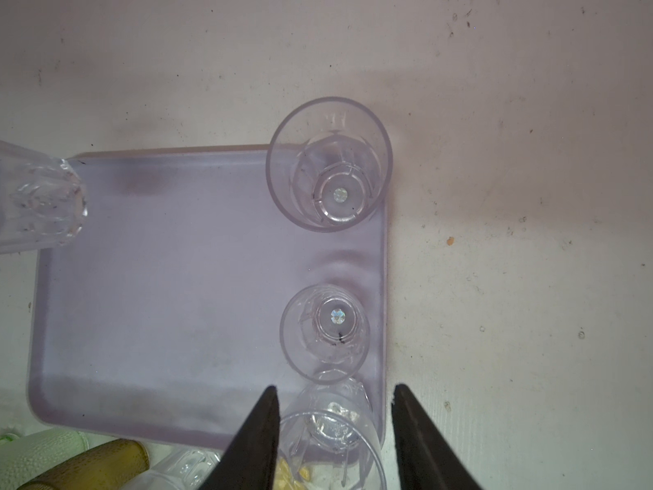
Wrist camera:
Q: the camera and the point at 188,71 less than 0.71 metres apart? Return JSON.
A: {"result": true}
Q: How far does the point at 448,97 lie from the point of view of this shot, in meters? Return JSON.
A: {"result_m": 0.256}
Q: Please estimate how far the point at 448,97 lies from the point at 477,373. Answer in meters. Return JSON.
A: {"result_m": 0.237}
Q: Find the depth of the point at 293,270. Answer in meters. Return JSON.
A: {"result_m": 0.268}
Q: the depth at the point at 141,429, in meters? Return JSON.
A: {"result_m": 0.282}
